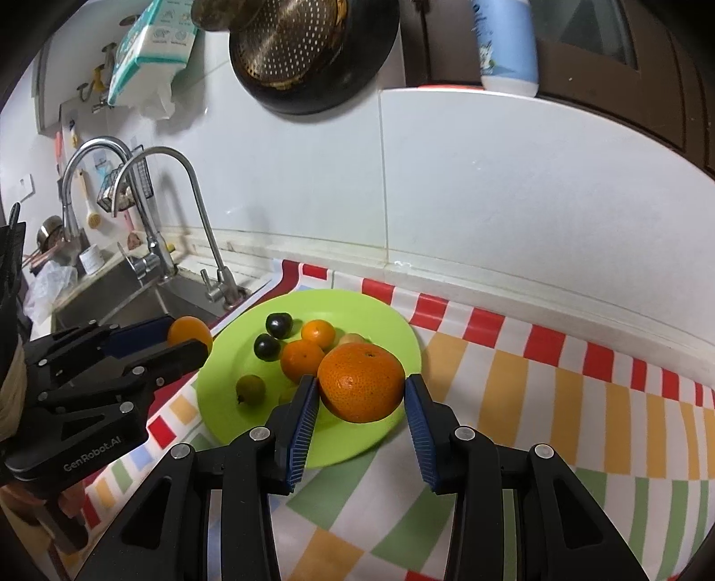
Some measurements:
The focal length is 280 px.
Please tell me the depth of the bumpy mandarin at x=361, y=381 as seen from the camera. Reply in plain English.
The bumpy mandarin at x=361, y=381 sits 110 mm from the camera.

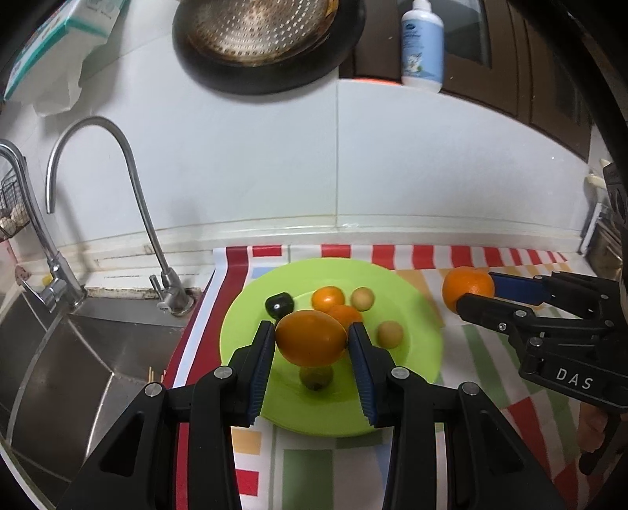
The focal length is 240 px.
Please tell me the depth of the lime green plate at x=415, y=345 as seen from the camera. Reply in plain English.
The lime green plate at x=415, y=345 sits 208 mm from the camera.

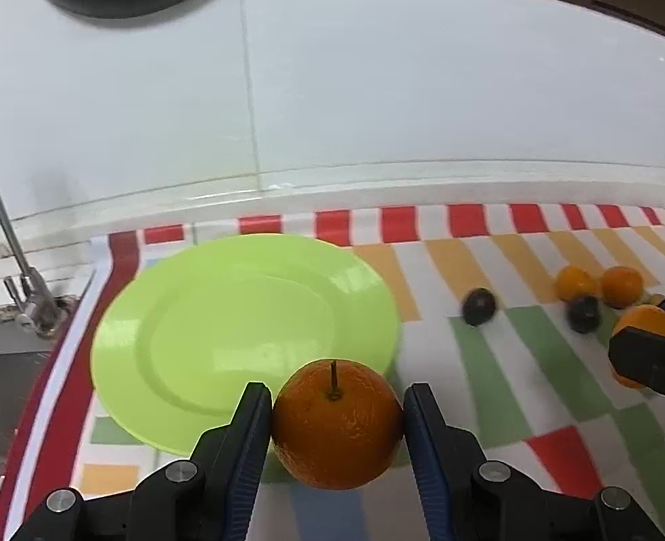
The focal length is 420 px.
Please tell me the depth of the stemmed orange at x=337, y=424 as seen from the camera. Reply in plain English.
The stemmed orange at x=337, y=424 sits 100 mm from the camera.

